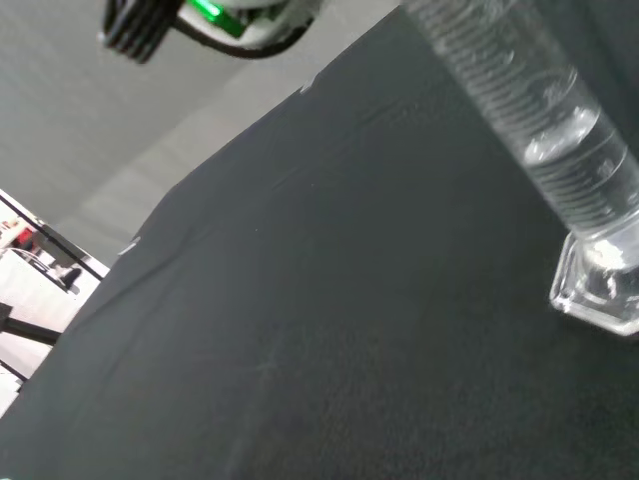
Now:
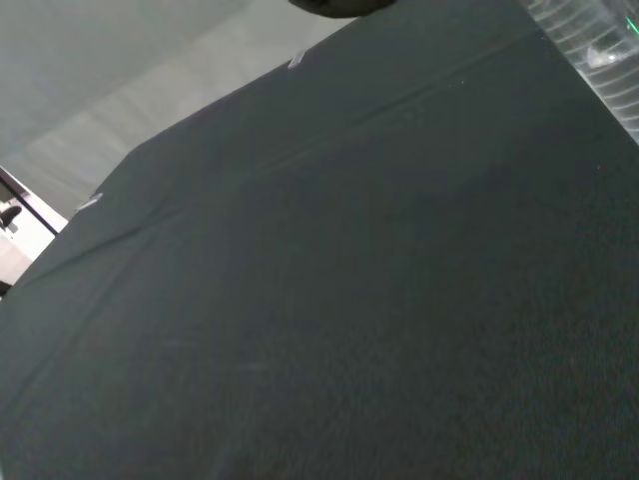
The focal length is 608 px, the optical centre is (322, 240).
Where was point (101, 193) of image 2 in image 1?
[139, 236]
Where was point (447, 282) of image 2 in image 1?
[435, 259]
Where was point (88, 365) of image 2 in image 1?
[122, 391]
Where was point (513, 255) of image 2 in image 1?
[495, 223]
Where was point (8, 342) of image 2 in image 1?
[56, 382]
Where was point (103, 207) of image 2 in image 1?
[140, 248]
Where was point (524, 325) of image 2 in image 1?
[504, 286]
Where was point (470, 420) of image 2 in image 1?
[454, 383]
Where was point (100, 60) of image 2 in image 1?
[137, 117]
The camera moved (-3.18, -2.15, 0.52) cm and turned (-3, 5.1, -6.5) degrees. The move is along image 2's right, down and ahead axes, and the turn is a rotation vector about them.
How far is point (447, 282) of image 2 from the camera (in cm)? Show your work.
In image 1: (435, 259)
Lens distortion: small
Without the rotation = (435, 259) rotated by (3, -5.1, 6.5) degrees = (379, 237)
Shift in x = 379 - 447 = -68 px
Pixels from centre = 379 - 322 = 57 px
Depth = (focal length * move right - pixels from centre * move ahead) / shift = (608 * (-3.18) - 57 * 0.52) / (-68) = (-1933.44 - 29.64) / (-68) = -1963.08 / (-68) = 28.9 cm
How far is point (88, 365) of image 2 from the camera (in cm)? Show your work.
In image 1: (122, 391)
Lens distortion: small
Without the rotation = (122, 391) rotated by (3, -5.1, 6.5) degrees = (48, 335)
Shift in x = 48 - 88 = -40 px
Pixels from centre = 48 - 322 = -274 px
Depth = (focal length * move right - pixels from centre * move ahead) / shift = (608 * (-3.18) - (-274) * 0.52) / (-40) = (-1933.44 - (-142.48)) / (-40) = -1790.96 / (-40) = 44.8 cm
